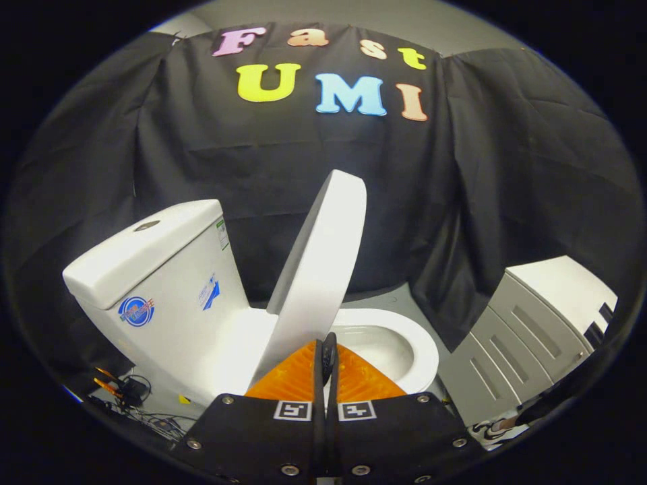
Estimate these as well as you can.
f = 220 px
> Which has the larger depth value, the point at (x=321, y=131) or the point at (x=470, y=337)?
the point at (x=321, y=131)
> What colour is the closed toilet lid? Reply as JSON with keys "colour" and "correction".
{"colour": "white", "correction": "The lid is raised, not closed."}
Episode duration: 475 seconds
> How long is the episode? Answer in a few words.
475 seconds
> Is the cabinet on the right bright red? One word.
No
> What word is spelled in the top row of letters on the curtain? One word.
Fast
